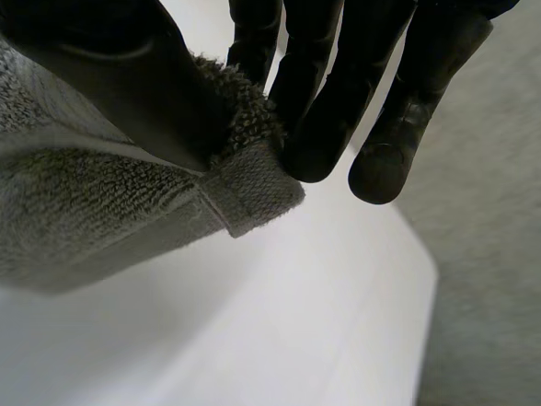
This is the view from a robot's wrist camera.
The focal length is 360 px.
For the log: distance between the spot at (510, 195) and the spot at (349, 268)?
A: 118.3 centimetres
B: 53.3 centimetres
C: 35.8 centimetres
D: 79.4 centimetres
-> C
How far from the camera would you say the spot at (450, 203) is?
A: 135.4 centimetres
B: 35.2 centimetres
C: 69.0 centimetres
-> C
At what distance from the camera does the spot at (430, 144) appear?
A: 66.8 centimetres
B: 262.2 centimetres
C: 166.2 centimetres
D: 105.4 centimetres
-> A
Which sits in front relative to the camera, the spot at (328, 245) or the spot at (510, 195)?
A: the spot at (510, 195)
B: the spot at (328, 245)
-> B
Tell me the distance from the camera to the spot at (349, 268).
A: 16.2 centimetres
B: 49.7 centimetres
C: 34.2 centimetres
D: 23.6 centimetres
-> B
